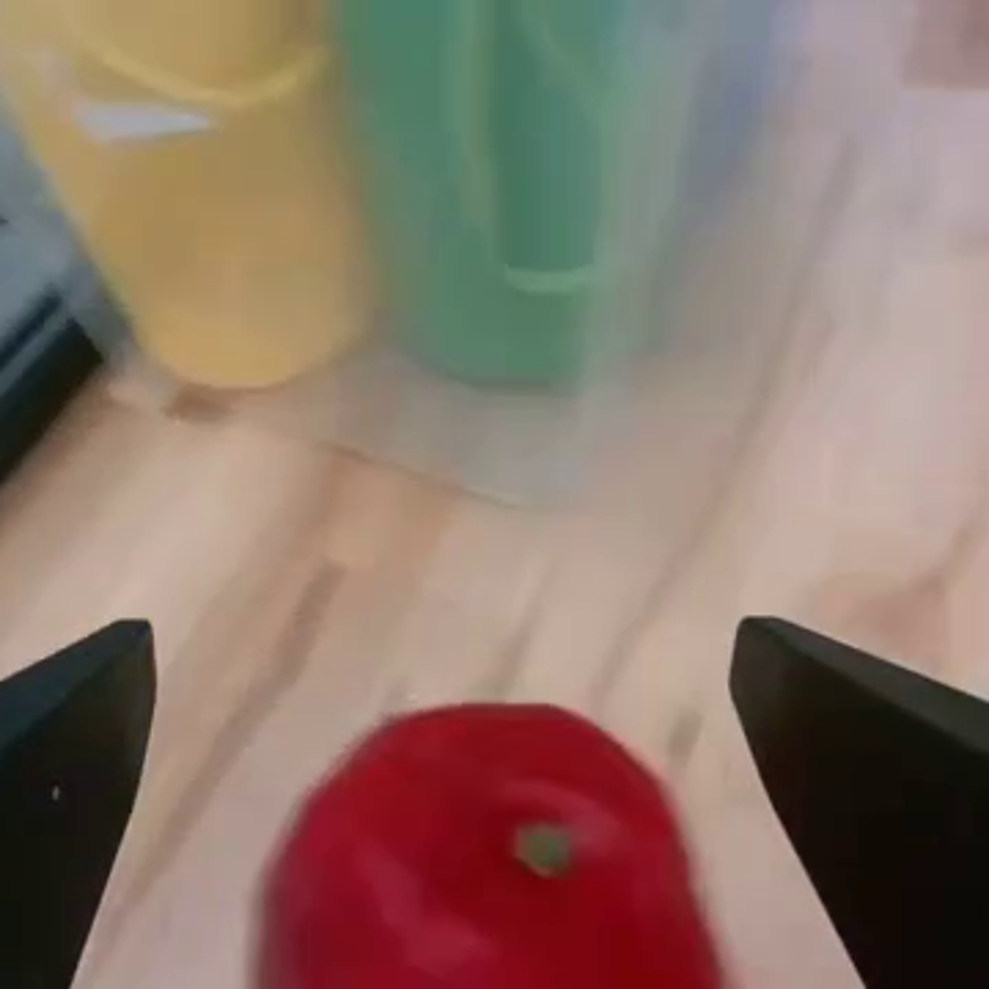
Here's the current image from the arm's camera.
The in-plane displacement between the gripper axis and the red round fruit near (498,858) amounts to 0.2 in to the right and 0.9 in down.
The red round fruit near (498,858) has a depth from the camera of 4.3 in.
